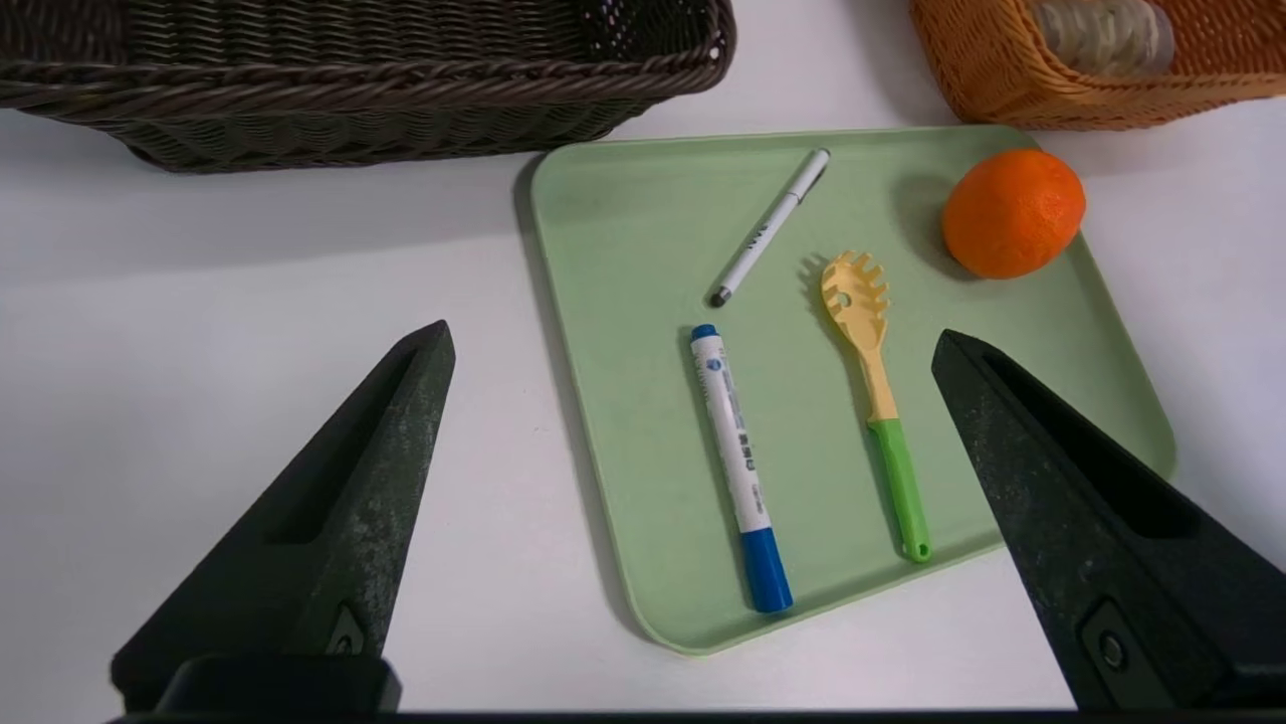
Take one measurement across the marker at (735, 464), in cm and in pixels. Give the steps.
Actual size: about 14.5 cm
Opposite edges: (699, 326), (775, 611)
Size in the image = sqrt((775 - 699)^2 + (611 - 326)^2) = 295 px
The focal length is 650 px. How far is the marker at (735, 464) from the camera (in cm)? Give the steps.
Distance = focal length * actual size / size in the image = 650 * 14.5 / 295 = 31.9 cm
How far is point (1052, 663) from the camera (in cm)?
35.4
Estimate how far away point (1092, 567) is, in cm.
7.8
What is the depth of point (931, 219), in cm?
43.2
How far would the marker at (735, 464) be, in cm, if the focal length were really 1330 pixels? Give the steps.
Distance = focal length * actual size / size in the image = 1330 * 14.5 / 295 = 65.4 cm
